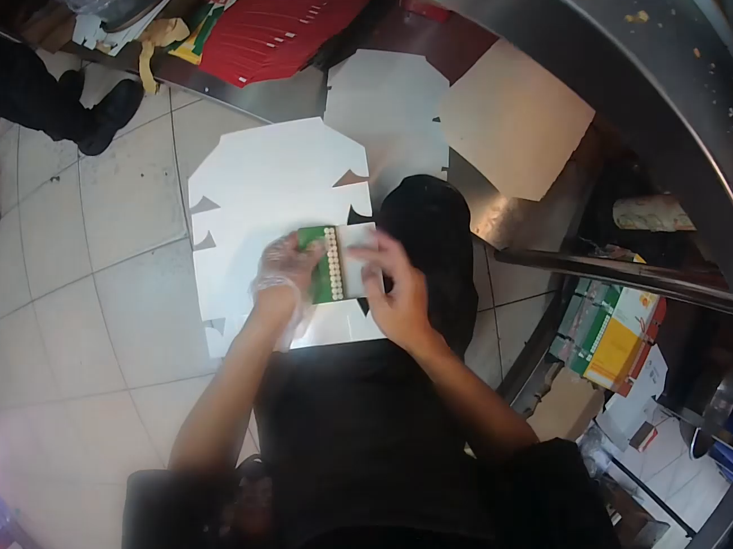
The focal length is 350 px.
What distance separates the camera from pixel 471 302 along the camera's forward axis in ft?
1.916

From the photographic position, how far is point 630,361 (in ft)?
2.292

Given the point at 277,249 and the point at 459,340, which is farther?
the point at 459,340

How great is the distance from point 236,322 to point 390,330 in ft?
0.757

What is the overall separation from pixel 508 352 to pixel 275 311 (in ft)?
2.575

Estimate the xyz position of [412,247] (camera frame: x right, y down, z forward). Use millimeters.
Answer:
(76, -46, 573)

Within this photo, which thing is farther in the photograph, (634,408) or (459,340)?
(634,408)

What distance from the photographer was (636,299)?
0.673 meters

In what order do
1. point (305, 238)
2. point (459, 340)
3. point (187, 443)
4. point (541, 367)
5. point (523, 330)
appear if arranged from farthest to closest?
point (523, 330)
point (541, 367)
point (459, 340)
point (305, 238)
point (187, 443)

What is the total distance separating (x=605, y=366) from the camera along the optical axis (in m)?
0.698

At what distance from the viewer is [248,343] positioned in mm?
387

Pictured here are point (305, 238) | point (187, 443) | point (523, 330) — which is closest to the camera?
point (187, 443)

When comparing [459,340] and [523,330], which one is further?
[523,330]

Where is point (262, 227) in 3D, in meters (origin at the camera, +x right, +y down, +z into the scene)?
(-0.151, -0.071, 0.489)

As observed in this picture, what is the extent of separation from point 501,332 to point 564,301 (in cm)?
22.2

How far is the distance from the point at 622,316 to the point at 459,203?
51.4 cm

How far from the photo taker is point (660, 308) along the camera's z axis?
2.291 feet

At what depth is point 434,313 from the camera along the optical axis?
1.824 feet

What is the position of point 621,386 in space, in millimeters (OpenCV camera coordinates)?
(686, 286, 702)

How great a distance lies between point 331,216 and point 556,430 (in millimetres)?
788

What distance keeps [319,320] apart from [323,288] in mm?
49

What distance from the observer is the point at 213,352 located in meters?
0.482

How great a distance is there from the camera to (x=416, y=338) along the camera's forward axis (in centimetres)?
42.1
